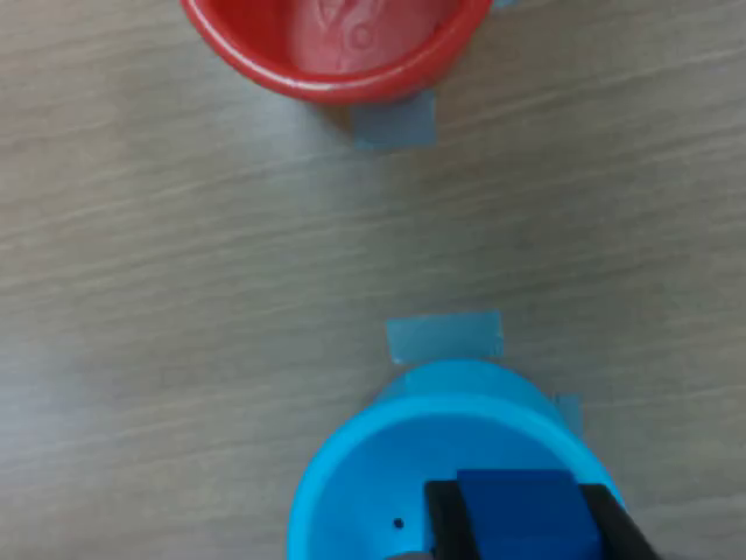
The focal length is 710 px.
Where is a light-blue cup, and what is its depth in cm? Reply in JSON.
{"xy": [495, 411], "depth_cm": 20.1}
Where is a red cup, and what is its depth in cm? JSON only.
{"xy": [322, 51], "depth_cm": 26.2}
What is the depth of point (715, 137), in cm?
25.1
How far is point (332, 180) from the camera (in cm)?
27.4
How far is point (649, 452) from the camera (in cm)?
26.9
